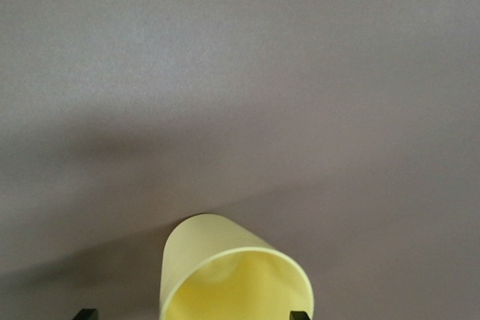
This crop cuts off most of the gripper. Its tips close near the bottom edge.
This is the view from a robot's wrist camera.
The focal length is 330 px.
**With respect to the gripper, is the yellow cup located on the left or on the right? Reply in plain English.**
Horizontally, the yellow cup is offset from the gripper to the right.

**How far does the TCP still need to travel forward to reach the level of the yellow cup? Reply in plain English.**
The gripper's remaining advance to be level with the yellow cup is 64 mm.

